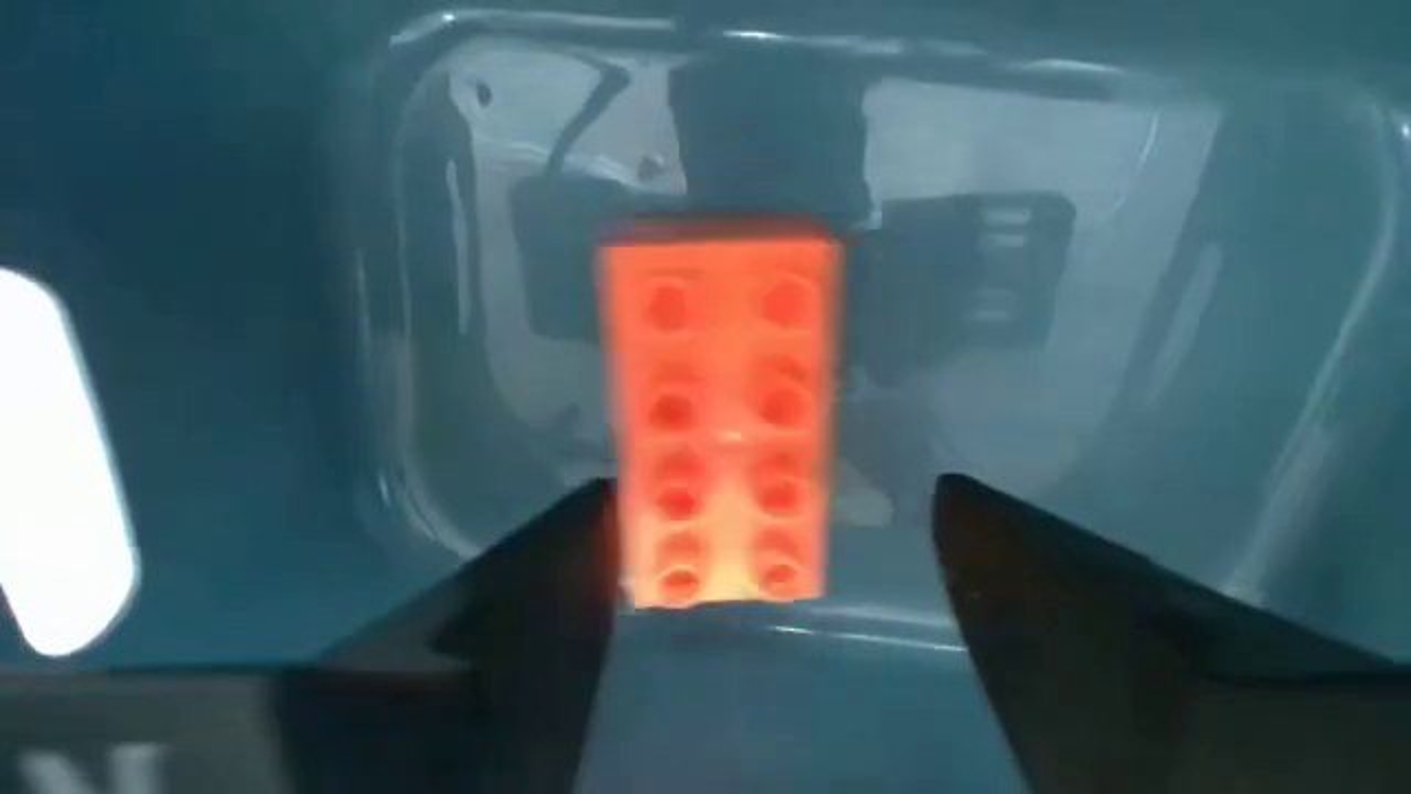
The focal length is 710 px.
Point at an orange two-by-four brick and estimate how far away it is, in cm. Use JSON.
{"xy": [717, 298], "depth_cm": 9.4}
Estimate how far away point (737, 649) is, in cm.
14.9
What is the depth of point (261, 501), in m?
0.122
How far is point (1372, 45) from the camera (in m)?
0.103
